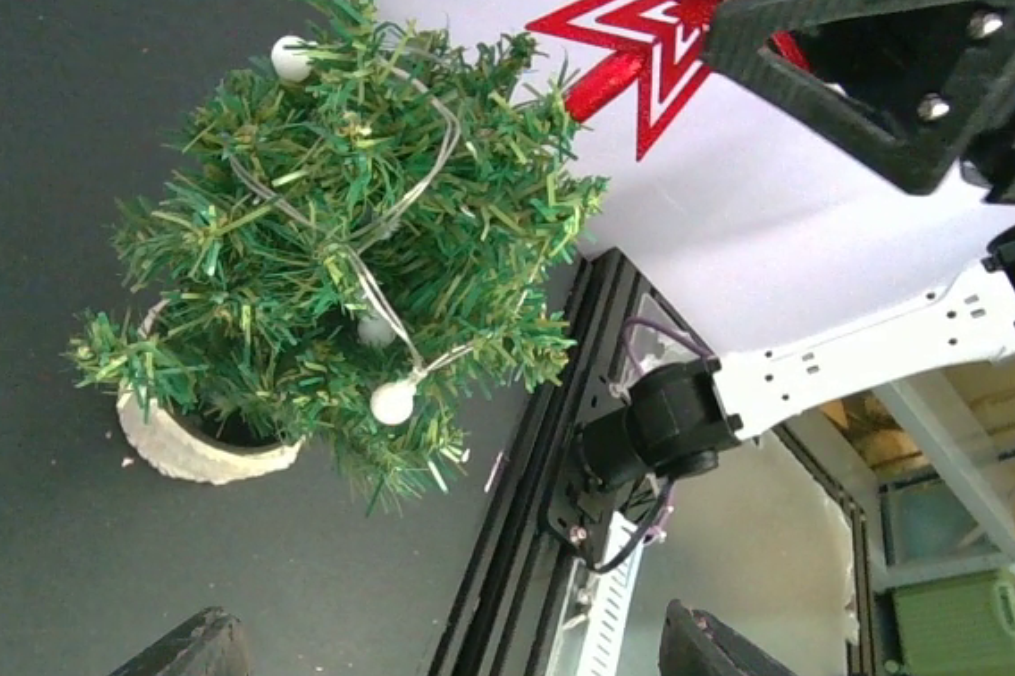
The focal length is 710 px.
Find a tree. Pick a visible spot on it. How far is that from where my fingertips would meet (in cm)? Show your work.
Where the fingertips would meet: pixel (459, 647), depth ≈ 9.6 cm
Tree: pixel (399, 170), depth ≈ 23.1 cm
Ahead = object depth − fingertip depth = 23.1 − 9.6 = 13.5 cm
Right of the fingertips ≈ -1.9 cm
Down from the fingertips ≈ -11.0 cm
Distance = √(ahead² + right² + down²) = √(13.5² + (-1.9)² + (-11.0)²) = 17.5 cm
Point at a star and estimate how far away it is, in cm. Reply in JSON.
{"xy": [653, 18], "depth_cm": 20.0}
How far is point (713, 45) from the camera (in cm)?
18.8
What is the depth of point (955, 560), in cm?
255.7
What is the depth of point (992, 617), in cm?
243.6
